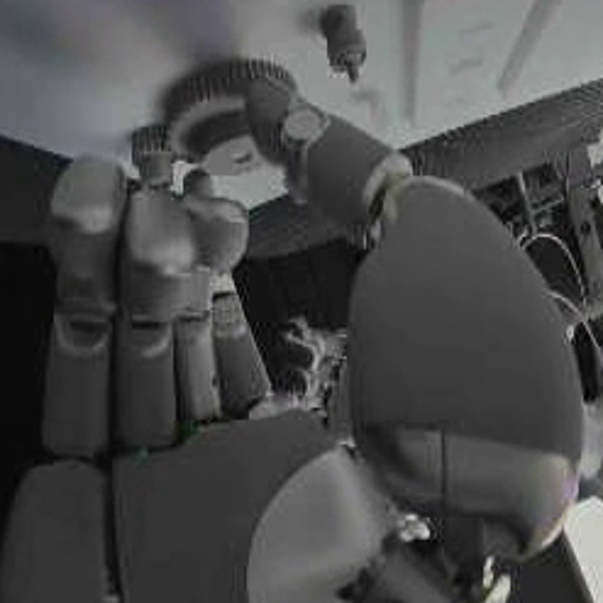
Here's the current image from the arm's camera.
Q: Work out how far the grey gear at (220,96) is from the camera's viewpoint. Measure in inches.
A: ~4.1 inches
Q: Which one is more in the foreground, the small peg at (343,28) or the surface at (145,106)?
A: the small peg at (343,28)
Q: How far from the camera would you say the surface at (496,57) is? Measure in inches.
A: ~5.1 inches
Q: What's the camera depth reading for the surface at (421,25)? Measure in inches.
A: ~3.9 inches
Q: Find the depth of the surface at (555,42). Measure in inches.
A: ~4.9 inches
